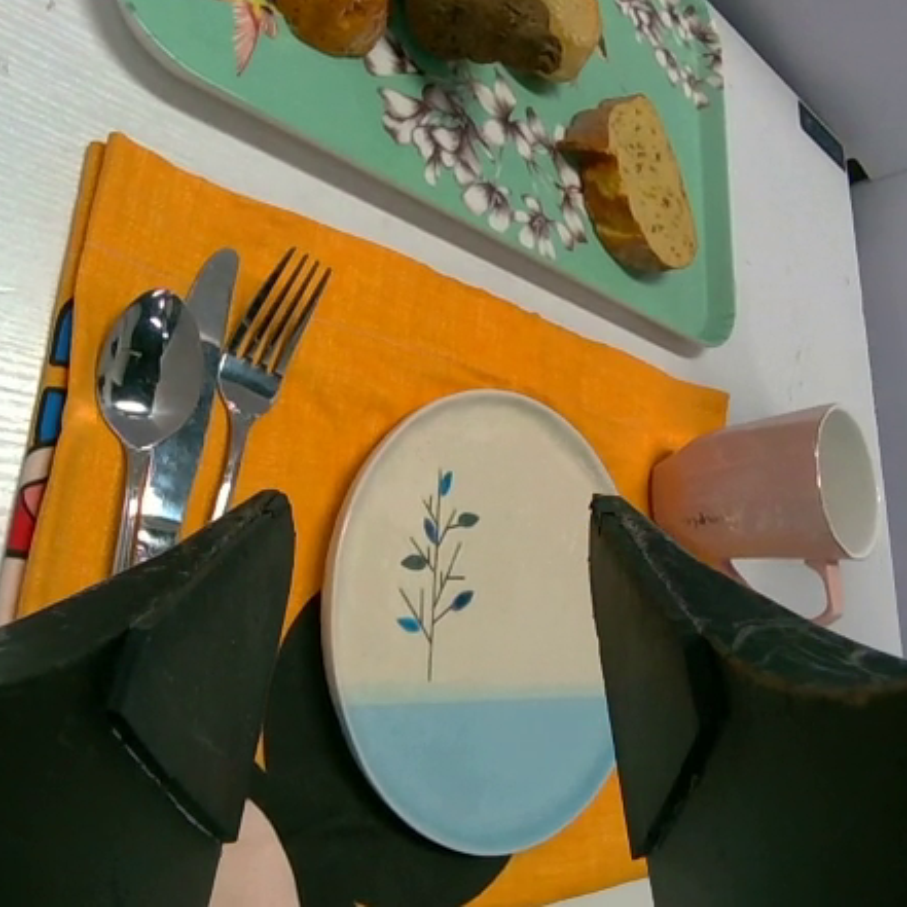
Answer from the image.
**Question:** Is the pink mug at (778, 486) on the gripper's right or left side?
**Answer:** right

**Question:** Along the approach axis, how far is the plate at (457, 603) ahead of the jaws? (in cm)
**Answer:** 8.4 centimetres

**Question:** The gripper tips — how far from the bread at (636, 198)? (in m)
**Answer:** 0.390 metres

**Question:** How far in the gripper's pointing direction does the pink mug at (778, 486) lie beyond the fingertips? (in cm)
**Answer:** 16.0 centimetres

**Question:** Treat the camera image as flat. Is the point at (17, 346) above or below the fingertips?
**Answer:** above

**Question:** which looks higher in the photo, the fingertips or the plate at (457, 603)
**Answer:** the fingertips

